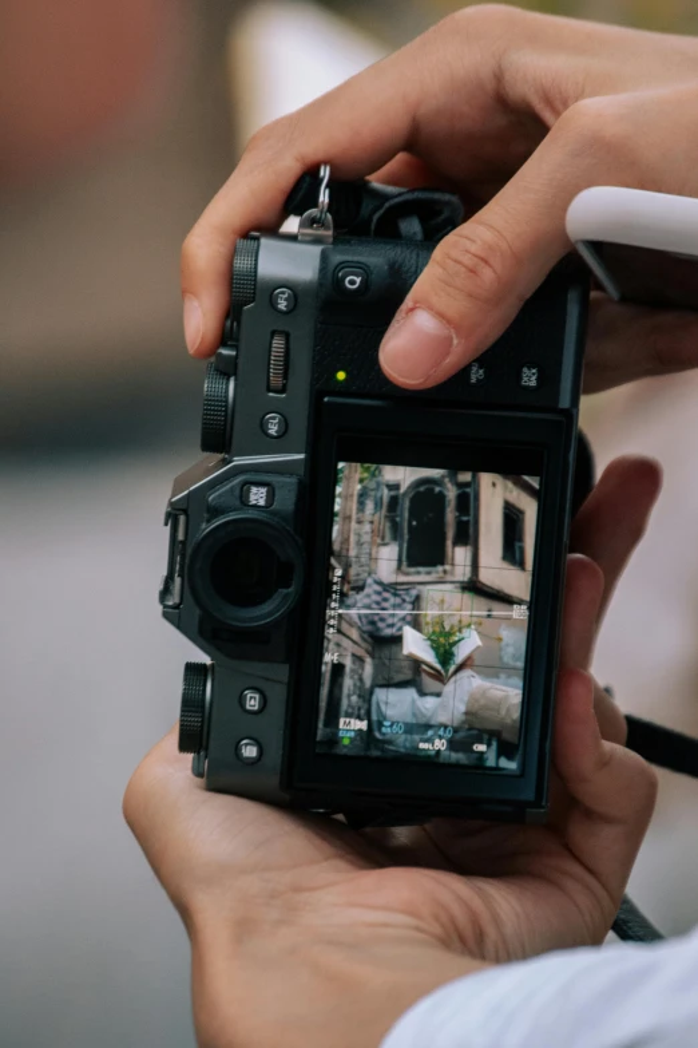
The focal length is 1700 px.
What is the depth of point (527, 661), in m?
0.341
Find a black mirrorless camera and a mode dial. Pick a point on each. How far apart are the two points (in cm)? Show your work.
Black mirrorless camera: pixel (375, 530), depth ~ 33.9 cm
Mode dial: pixel (193, 708), depth ~ 34.6 cm
Difference across the image ~ 5.2 cm
Depth difference = 34.6 - 33.9 = 0.7 cm
Straight-line distance = sqrt(difference across the image**2 + depth difference**2) = sqrt(5.2**2 + 0.7**2) = 5.2 cm
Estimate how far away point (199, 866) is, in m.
0.330
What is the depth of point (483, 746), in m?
0.342
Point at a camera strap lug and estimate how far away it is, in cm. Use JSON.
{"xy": [318, 214], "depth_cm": 35.5}
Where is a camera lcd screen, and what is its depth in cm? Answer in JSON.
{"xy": [428, 613], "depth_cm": 34.0}
